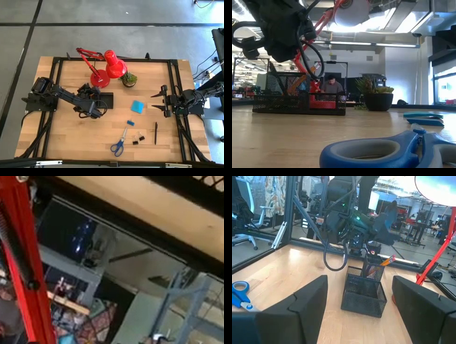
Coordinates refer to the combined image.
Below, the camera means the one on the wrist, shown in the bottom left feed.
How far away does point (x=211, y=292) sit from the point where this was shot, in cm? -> roughly 352.3 centimeters
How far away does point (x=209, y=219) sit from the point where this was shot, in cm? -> roughly 34.8 centimeters
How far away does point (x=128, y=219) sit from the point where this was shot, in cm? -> roughly 41.4 centimeters
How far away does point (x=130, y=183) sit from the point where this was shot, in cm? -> roughly 33.8 centimeters
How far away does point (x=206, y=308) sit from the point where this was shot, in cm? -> roughly 354.9 centimeters
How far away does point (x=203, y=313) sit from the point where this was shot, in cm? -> roughly 350.1 centimeters
